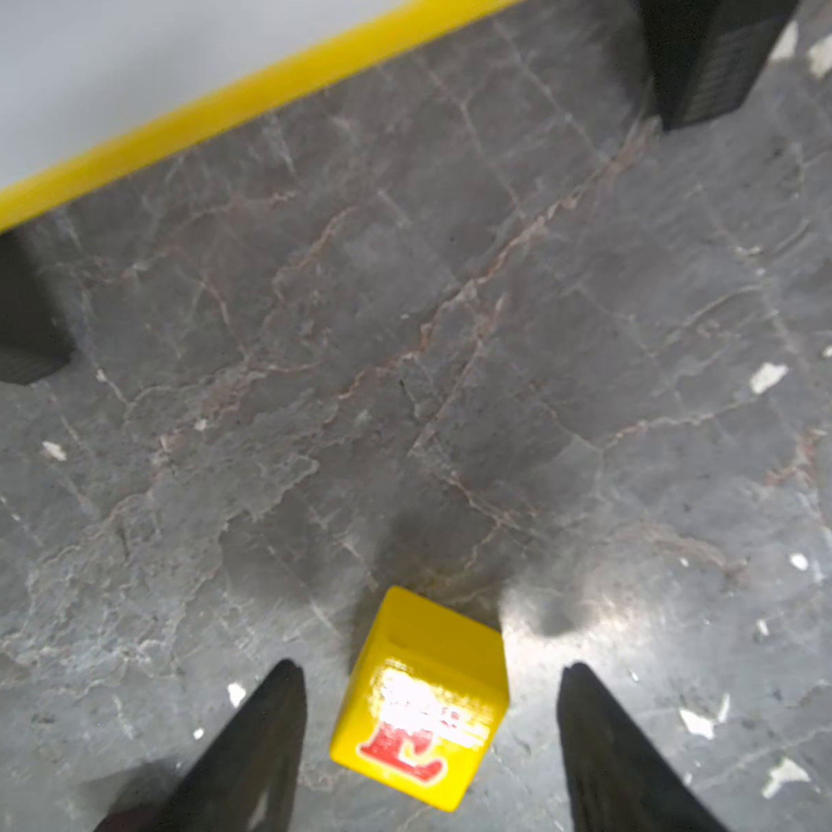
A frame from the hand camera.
[request] depth from camera for the yellow block at pixel column 428, row 691
[reply] 0.090 m.
[request] 0.07 m wide hole, the yellow block at pixel column 428, row 691 pass or not
[reply] Yep.
